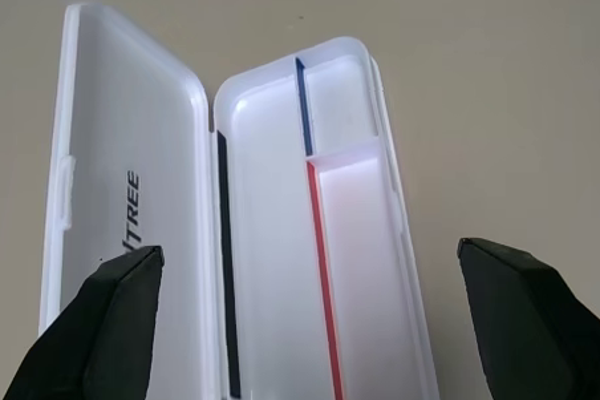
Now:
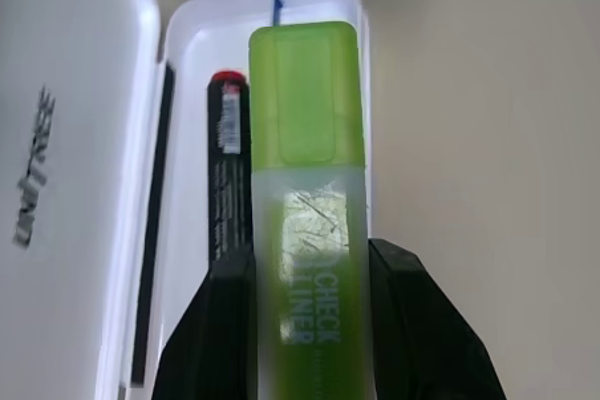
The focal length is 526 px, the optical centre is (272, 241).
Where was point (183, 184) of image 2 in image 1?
[247, 227]
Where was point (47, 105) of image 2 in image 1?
[133, 182]
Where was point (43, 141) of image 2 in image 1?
[134, 209]
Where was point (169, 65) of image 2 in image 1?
[220, 133]
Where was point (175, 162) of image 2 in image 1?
[238, 211]
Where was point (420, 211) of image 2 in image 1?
[451, 214]
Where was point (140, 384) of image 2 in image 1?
[238, 399]
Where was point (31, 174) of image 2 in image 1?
[130, 235]
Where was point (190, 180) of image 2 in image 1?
[252, 223]
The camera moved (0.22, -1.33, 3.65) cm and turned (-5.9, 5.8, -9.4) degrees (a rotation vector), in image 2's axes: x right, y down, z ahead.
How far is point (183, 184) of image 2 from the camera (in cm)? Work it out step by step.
Same point in image 1: (247, 227)
Lens distortion: small
With the camera's turn undone = (247, 227) rotated by (5.9, -5.8, 9.4) degrees = (200, 164)
Parallax in y = 164 - 184 = -20 px
Pixels from centre = 164 - 241 = -77 px
Depth = (focal length * move down - pixels from centre * move ahead) / parallax = (526 * (-1.33) - (-77) * 3.65) / (-20) = (-699.58 - (-281.05)) / (-20) = -418.53 / (-20) = 20.9 cm
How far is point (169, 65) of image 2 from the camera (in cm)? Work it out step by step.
Same point in image 1: (220, 133)
Lens distortion: small
With the camera's turn undone = (220, 133) rotated by (5.9, -5.8, 9.4) degrees = (187, 61)
Parallax in x = 187 - 169 = 18 px
Pixels from centre = 187 - 272 = -85 px
Depth = (focal length * move right - pixels from centre * move ahead) / parallax = (526 * 0.22 - (-85) * 3.65) / 18 = (115.72 - (-310.25)) / 18 = 425.97 / 18 = 23.7 cm
